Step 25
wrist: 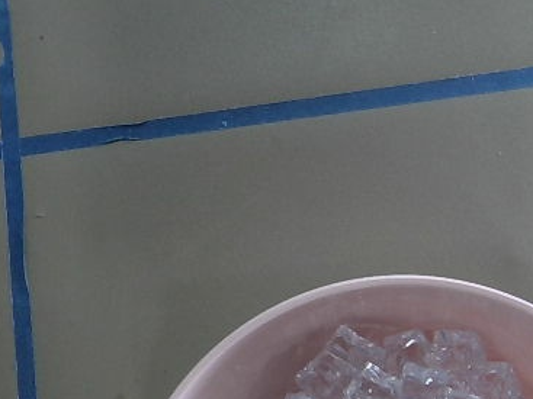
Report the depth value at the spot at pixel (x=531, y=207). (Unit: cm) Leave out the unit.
33.1
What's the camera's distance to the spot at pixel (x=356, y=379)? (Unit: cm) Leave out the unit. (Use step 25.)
28.5
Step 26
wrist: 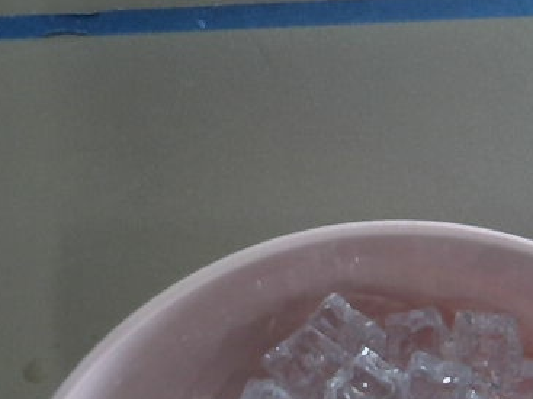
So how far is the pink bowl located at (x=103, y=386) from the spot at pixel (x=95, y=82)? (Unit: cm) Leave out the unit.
14.4
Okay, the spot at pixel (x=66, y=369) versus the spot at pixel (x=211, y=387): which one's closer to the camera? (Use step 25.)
spot at pixel (x=211, y=387)
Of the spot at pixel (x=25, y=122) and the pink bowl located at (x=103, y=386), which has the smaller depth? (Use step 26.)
pink bowl located at (x=103, y=386)
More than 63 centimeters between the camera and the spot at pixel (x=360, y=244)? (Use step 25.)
no
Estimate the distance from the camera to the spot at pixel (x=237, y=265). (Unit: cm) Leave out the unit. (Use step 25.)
34.2
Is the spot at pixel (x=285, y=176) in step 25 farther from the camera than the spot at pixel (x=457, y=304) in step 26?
yes
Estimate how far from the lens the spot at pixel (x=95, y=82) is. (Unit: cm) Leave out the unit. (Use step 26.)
27.5
